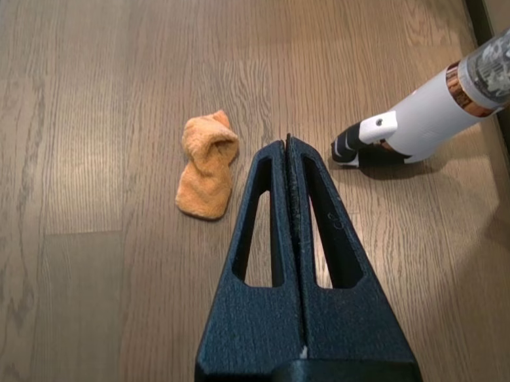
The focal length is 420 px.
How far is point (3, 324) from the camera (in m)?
0.638
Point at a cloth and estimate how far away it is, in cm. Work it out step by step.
Pixel: (207, 165)
Opposite edges: (202, 219), (214, 112)
Apparent size = √((214 - 202)² + (219 - 112)²) = 108 px
Real size ≈ 17.9 cm
Distance = focal length · real size / apparent size = 420 · 17.9 / 108 = 69.6 cm
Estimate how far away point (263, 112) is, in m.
0.726
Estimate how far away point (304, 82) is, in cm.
74.2
